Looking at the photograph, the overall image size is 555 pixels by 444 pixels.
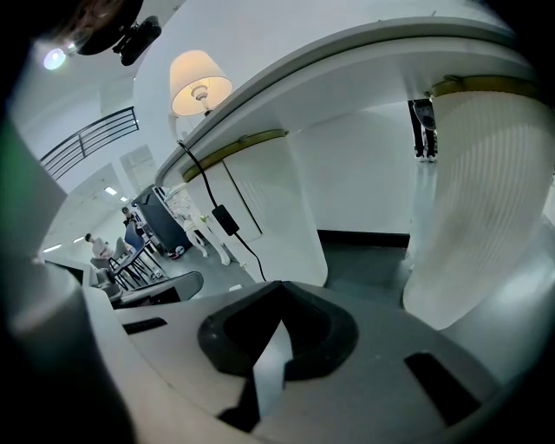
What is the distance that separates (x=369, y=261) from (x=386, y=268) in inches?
4.01

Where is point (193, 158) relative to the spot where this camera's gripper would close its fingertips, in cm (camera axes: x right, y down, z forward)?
(-13.6, -15.4, 7.8)

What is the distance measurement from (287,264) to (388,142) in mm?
635

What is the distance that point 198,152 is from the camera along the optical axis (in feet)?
0.67

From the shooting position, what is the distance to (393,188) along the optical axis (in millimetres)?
497

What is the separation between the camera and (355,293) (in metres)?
0.55

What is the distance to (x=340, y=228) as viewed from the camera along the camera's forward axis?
2.613 ft

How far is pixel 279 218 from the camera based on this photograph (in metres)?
0.39

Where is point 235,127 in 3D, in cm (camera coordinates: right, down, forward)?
(-6.8, -14.1, 17.1)

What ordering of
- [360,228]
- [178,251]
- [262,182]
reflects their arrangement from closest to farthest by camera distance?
[262,182], [360,228], [178,251]

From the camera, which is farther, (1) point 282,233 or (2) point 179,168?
(1) point 282,233

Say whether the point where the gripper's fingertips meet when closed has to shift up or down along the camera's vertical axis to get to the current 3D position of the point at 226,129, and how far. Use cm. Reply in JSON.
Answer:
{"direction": "up", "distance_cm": 18.6}

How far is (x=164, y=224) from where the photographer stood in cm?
153.9

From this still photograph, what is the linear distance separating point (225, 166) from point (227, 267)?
104.5cm

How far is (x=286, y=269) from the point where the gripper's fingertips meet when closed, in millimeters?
381

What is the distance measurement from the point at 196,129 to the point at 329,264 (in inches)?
33.20

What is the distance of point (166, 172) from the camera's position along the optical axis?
241 millimetres

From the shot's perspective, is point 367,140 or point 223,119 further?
point 367,140

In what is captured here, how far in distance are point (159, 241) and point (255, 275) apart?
1970mm

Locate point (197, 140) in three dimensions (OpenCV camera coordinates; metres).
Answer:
(-0.140, -0.134, 0.181)

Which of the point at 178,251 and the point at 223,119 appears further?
the point at 178,251

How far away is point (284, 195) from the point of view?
0.38 m

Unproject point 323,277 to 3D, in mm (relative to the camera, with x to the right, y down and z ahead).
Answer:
(211, 286, 606)

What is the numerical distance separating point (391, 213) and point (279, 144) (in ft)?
2.12

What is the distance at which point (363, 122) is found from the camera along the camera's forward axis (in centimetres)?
40.8

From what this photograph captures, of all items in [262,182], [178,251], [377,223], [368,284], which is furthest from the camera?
[178,251]

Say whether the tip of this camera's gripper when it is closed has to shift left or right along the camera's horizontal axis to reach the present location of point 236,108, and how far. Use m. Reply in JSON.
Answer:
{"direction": "left", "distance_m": 0.051}
